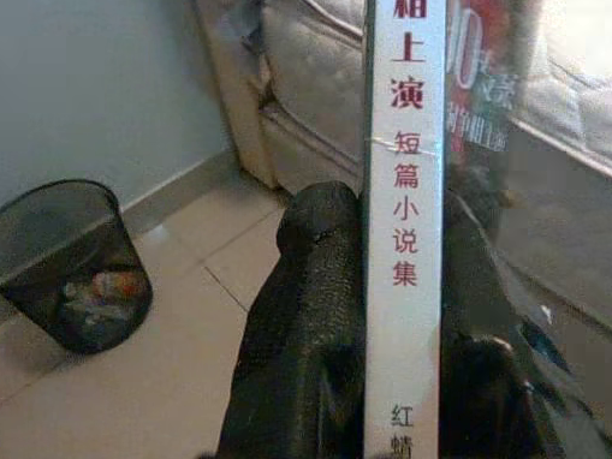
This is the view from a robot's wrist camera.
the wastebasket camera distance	1.005m
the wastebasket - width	0.333m
